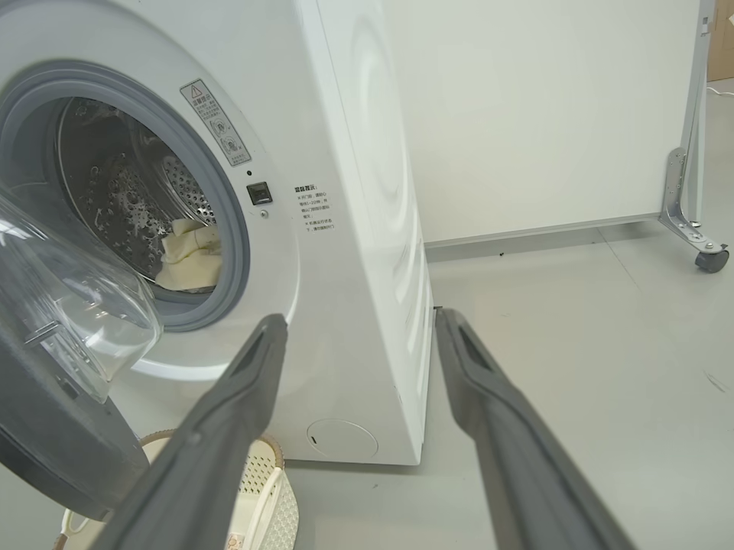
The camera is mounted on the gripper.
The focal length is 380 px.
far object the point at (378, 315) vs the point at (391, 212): the point at (391, 212)
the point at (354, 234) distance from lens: 0.374m
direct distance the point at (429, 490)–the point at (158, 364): 0.453m
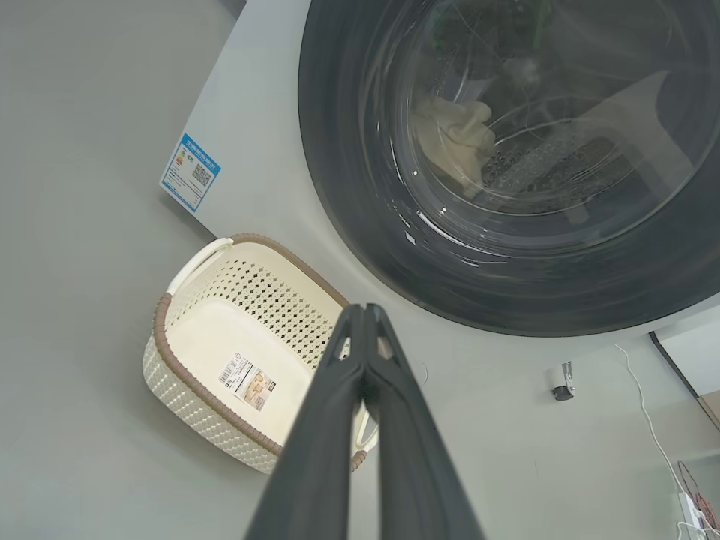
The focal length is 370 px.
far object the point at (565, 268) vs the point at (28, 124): the point at (28, 124)
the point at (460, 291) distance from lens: 0.452m
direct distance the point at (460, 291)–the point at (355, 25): 0.310m
